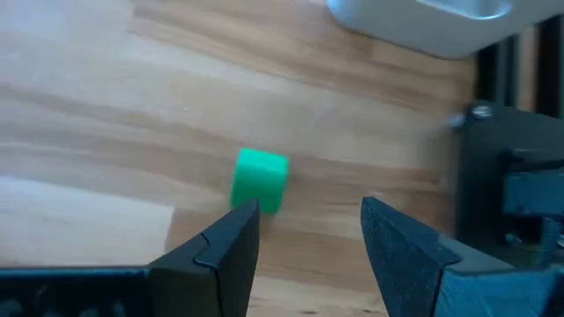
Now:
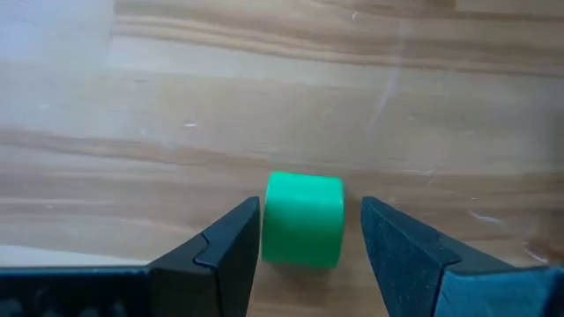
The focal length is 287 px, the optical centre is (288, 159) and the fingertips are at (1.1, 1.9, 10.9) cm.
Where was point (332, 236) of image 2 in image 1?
[276, 193]
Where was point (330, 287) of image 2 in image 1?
[272, 228]
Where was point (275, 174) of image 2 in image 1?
[243, 150]
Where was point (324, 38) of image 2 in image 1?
[286, 62]
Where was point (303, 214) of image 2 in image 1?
[261, 174]
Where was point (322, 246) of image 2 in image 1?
[269, 199]
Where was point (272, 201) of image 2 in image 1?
[240, 167]
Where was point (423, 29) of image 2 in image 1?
[352, 68]
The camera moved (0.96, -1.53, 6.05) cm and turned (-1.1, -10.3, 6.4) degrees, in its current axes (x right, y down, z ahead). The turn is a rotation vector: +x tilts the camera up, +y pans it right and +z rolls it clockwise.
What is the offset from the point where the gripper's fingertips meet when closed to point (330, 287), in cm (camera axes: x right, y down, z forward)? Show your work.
Same point in image 1: (272, 228)
Lens distortion: small
Without the rotation = (272, 228) rotated by (1.1, 10.3, -6.4) degrees = (331, 221)
Disparity in y = 221 - 287 = -66 px
Pixels from centre = 221 - 159 = 62 px
Depth = (focal length * move down - pixels from centre * move ahead) / disparity = (287 * (-1.53) - 62 * 6.05) / (-66) = (-439.11 - 375.1) / (-66) = -814.21 / (-66) = 12.3 cm
Right of the camera = (x - centre x) * depth / focal length = (330 - 288) * 12.3 / 287 = 1.8 cm
Down from the camera = (y - centre y) * depth / focal length = (287 - 159) * 12.3 / 287 = 5.5 cm
From the fingertips = (right, down, depth) - fingertips = (1.8, 5.5, 12.3) - (1.1, 1.9, 10.9) = (0.7, 3.6, 1.4) cm
Is that point where the fingertips would close? no
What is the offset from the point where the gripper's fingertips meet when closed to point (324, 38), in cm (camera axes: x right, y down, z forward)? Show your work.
Same point in image 1: (286, 62)
Lens distortion: small
Without the rotation = (286, 62) rotated by (1.1, 10.3, -6.4) degrees = (327, 53)
Disparity in y = 53 - 38 = 15 px
Pixels from centre = 53 - 159 = -106 px
Depth = (focal length * move down - pixels from centre * move ahead) / disparity = (287 * (-1.53) - (-106) * 6.05) / 15 = (-439.11 - (-641.3)) / 15 = 202.19 / 15 = 13.5 cm
Right of the camera = (x - centre x) * depth / focal length = (324 - 288) * 13.5 / 287 = 1.7 cm
Down from the camera = (y - centre y) * depth / focal length = (38 - 159) * 13.5 / 287 = -5.7 cm
From the fingertips = (right, down, depth) - fingertips = (1.7, -5.7, 13.5) - (1.1, 1.9, 10.9) = (0.6, -7.6, 2.6) cm
Is that point where the fingertips would close? no
